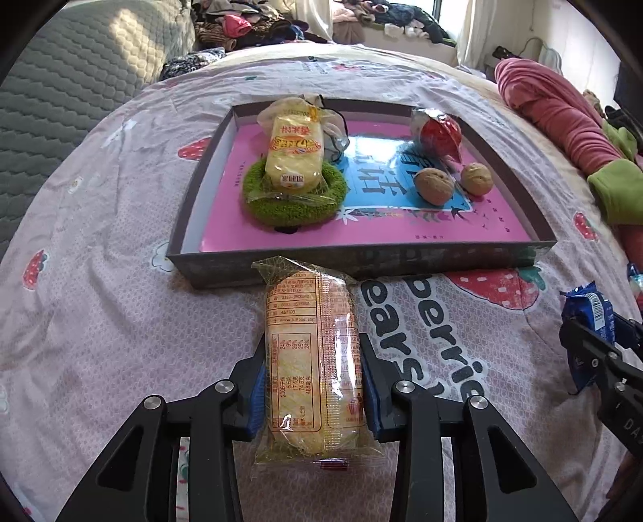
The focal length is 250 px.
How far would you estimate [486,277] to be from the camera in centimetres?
15.5

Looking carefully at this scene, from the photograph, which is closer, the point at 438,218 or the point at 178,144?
the point at 438,218

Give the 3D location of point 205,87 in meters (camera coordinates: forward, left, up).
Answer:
(0.365, 0.232, 0.389)

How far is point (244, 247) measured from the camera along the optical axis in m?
0.16

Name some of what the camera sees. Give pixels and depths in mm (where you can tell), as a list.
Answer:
- red wrapped ball (439, 135): 194 mm
- clear-wrapped yellow snack cake (312, 361)
- shallow dark tray (361, 261): 139 mm
- strawberry bedsheet (101, 321)
- green ring (293, 201)

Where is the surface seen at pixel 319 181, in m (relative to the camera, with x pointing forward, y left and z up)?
(0.158, -0.001, 0.063)

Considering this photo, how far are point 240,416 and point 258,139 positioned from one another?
261mm

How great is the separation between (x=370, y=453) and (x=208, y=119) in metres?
0.39

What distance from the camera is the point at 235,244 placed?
16.4cm

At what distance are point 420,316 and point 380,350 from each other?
0.03 m

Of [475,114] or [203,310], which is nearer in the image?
[203,310]

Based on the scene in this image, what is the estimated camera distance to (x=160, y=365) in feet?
0.38

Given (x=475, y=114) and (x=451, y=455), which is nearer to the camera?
(x=451, y=455)

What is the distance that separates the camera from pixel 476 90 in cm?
55.9

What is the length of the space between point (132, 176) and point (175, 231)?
0.565ft

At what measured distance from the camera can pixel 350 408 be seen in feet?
0.27

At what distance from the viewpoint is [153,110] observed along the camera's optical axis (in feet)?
1.07

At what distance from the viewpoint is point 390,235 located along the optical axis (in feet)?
0.56
